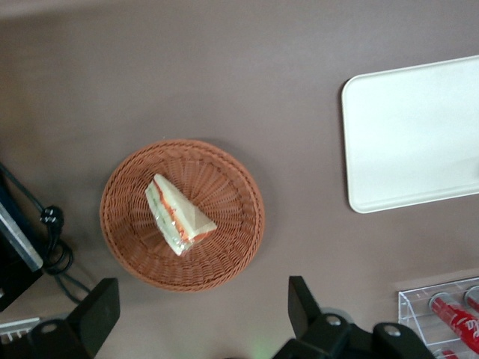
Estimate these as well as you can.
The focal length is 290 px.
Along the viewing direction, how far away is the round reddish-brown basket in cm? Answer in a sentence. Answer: Looking through the camera, the round reddish-brown basket is about 54.5 cm away.
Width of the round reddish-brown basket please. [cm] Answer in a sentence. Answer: The estimated width of the round reddish-brown basket is 28.9 cm.
